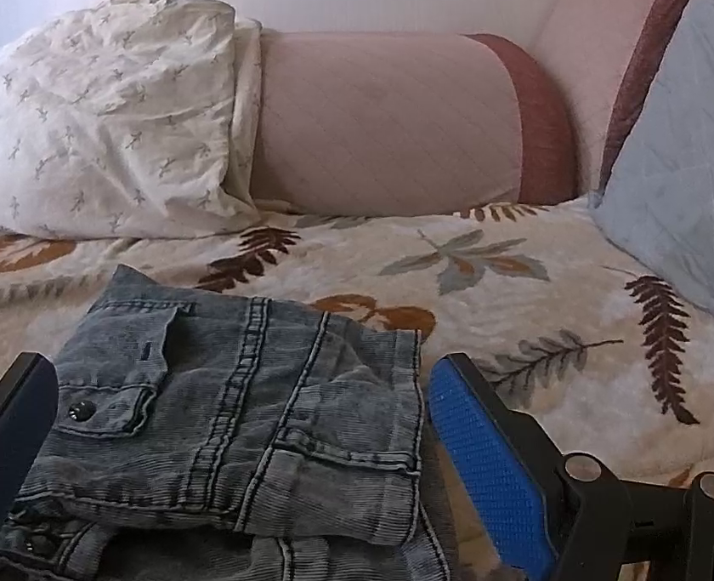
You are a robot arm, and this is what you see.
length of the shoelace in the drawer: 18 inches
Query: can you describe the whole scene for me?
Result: a folded grey denim garment is lying on a cream blanket with brown, orange and grey leaves on it. behind it there's a pinkish cushion or bolster with a darker red edge, a white patterned pillow or cloth on the left and something pale blue on the right. two gripper jaws with blue pads show at the sides.
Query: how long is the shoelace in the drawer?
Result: the shoelace in the drawer is 18 inches long.
Query: Please tell me the depth of the leaf-patterned blanket near 538,311 as seen from the camera. [centimetres] No need to be exact. Reply in plain English.
Result: About 43 cm.
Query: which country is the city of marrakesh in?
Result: morocco
Query: how far behind the spot at pixel 548,321, depth-wise, is the spot at pixel 557,127 in centimetres? No need to be exact. Reply in plain English.
Result: Something like 24 cm.
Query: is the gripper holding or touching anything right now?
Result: it doesn't look like it's gripping anything, its open jaws are just on either side of the folded denim.
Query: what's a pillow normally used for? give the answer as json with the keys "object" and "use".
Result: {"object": "pillow", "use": "supporting your head while resting or sleeping"}
